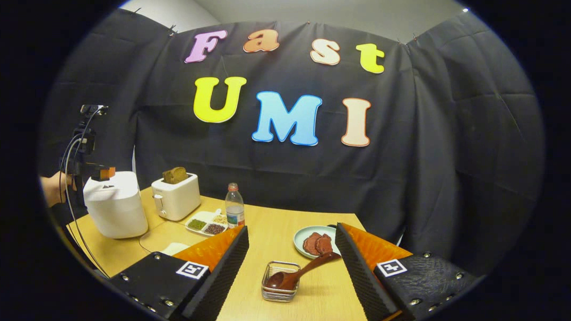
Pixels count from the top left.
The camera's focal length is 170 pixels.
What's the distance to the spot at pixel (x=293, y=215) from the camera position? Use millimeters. 722 millimeters
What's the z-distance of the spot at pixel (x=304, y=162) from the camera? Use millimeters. 897 millimeters
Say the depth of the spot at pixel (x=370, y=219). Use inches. 32.9 inches
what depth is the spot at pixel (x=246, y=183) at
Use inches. 36.9 inches
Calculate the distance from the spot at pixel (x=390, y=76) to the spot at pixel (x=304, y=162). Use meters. 0.825 meters
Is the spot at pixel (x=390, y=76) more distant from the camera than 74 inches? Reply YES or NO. NO
